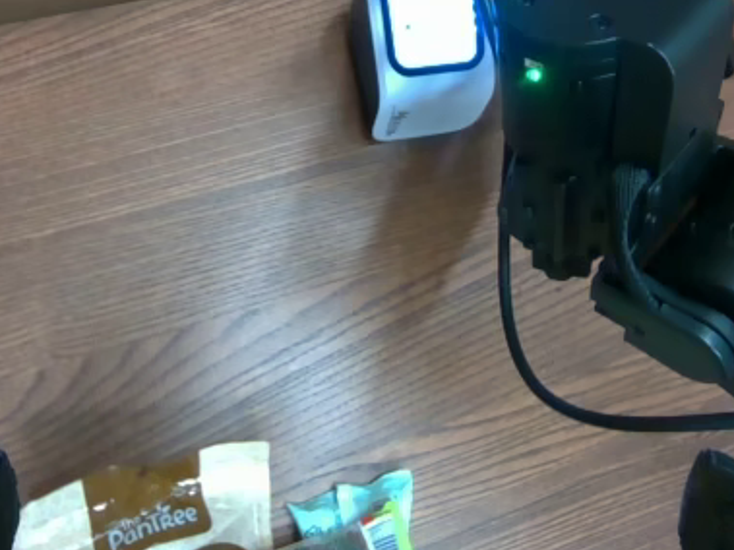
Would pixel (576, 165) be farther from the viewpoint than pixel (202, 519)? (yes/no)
no

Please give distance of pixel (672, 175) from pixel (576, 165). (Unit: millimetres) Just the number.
33

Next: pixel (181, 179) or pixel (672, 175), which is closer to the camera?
pixel (672, 175)

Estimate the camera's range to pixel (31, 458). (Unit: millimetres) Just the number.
401

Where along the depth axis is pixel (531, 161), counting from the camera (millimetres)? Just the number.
246

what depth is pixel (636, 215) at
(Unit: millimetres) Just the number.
233

